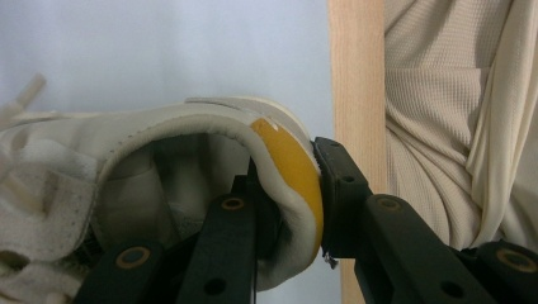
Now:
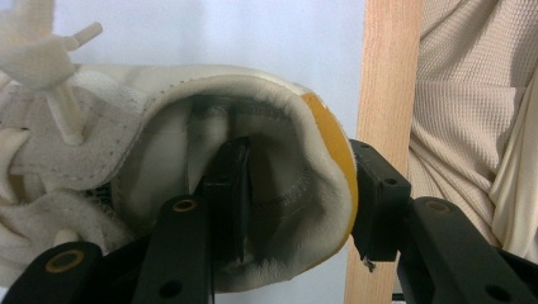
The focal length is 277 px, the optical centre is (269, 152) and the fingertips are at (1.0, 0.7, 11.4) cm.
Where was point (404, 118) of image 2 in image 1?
[378, 107]
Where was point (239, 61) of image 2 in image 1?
[214, 80]
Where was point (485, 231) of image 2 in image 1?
[465, 199]
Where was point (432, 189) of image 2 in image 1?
[414, 166]
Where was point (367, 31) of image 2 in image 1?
[334, 30]
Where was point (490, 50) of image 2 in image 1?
[454, 35]
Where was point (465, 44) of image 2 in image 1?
[431, 32]
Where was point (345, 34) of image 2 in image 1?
[312, 38]
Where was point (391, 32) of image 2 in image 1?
[356, 29]
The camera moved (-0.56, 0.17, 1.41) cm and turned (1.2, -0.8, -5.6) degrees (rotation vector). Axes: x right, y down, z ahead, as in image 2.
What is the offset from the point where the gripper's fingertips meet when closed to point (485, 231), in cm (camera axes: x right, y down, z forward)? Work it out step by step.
In image 1: (465, 199)
Lens distortion: small
With the camera's turn undone = (465, 199) rotated by (-1.2, 0.8, 5.6) degrees = (466, 225)
Shift in x = 466 - 485 = -19 px
Pixels from centre = 466 - 269 = 197 px
Depth = (focal length · move right - pixels from centre · move ahead) / shift = (277 · (-0.56) - 197 · 1.41) / (-19) = (-155.12 - 277.77) / (-19) = -432.89 / (-19) = 22.8 cm
Right of the camera ≈ 18.0 cm
Down from the camera ≈ 6.6 cm
From the fingertips = (right, down, depth) - fingertips = (18.0, 6.6, 22.8) - (1.0, 0.7, 11.4) = (17.0, 5.9, 11.4) cm
If I closed now, would that point be between the fingertips? no
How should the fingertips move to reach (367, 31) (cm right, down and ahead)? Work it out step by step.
In image 1: (334, 30)
Lens distortion: small
With the camera's turn undone = (334, 30) rotated by (-1.2, 0.8, 5.6) degrees = (349, 43)
Shift in x = 349 - 367 = -18 px
Pixels from centre = 349 - 269 = 80 px
Depth = (focal length · move right - pixels from centre · move ahead) / shift = (277 · (-0.56) - 80 · 1.41) / (-18) = (-155.12 - 112.8) / (-18) = -267.92 / (-18) = 14.9 cm
Right of the camera = (x - centre x) · depth / focal length = (367 - 269) · 14.9 / 277 = 5.3 cm
Down from the camera = (y - centre y) · depth / focal length = (31 - 152) · 14.9 / 277 = -6.5 cm
From the fingertips = (right, down, depth) - fingertips = (5.3, -6.5, 14.9) - (1.0, 0.7, 11.4) = (4.3, -7.2, 3.5) cm
If I closed now, would that point be between the fingertips? no
